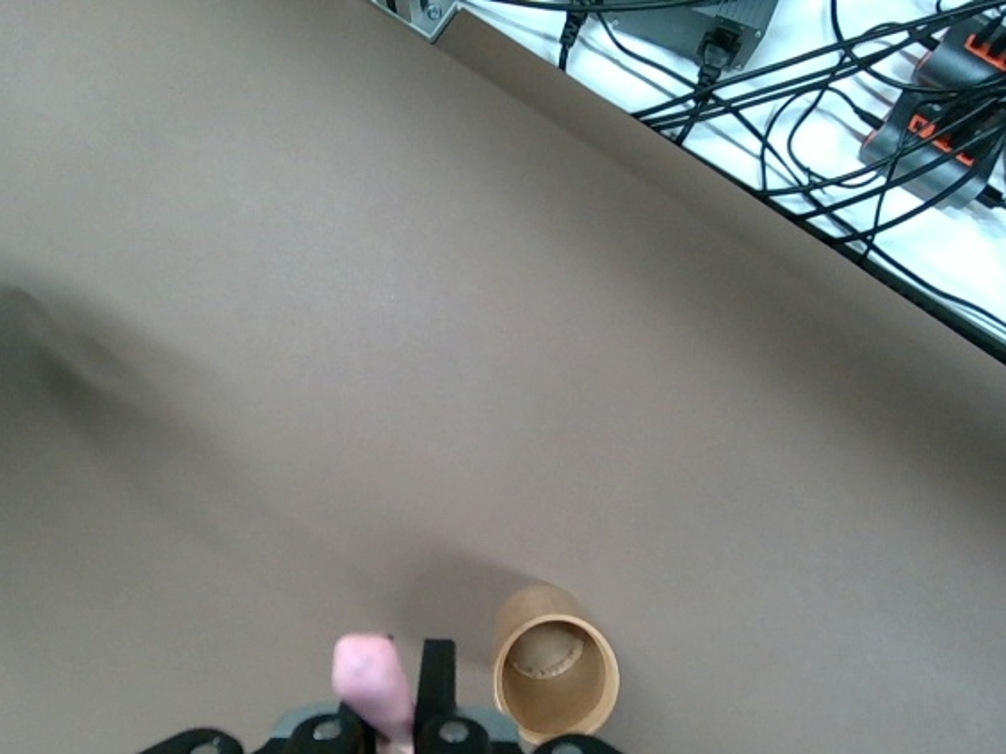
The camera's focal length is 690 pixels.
required jaw opening for the pink stub seen at (x=371, y=687): 14 mm.
camera-to-pink stub seen at (x=371, y=687) distance: 122 mm.
